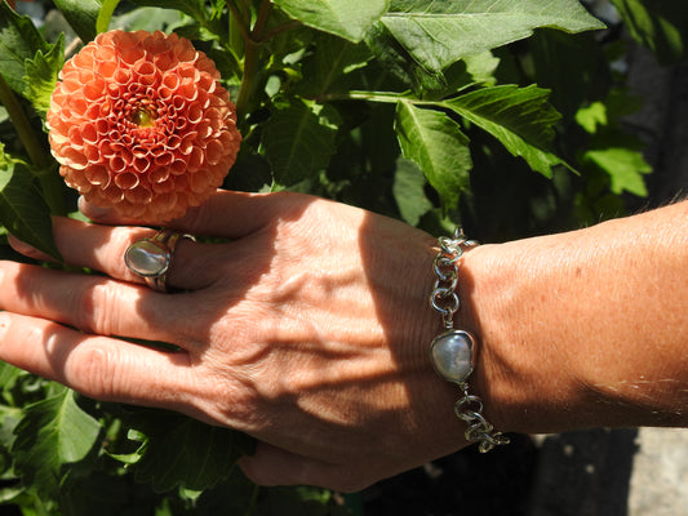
Tell me the distance between the camera and the bracelet at pixel [458, 342]. 0.313m.
Does the oval pearl stone at pixel [453, 355] fall at a range of less than 0.4m from the camera? Yes.
Find the difference in distance from the camera, the spot at [12, 301] versus the flower at pixel [142, 125]. 0.053m.
For this image, determine the depth of the ring at pixel [154, 257]. 0.321m.
